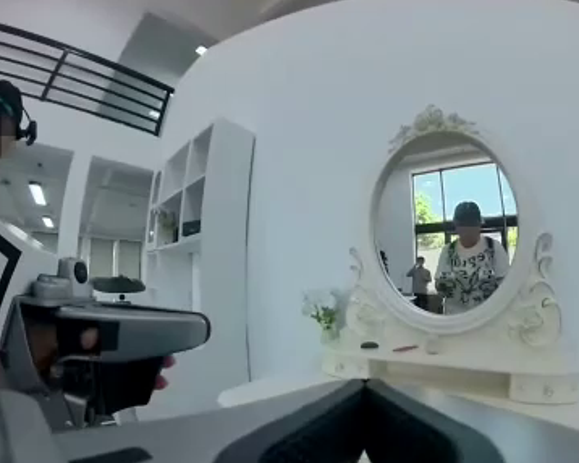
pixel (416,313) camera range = 681 mm
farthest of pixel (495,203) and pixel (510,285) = pixel (495,203)
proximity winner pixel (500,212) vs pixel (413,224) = pixel (500,212)
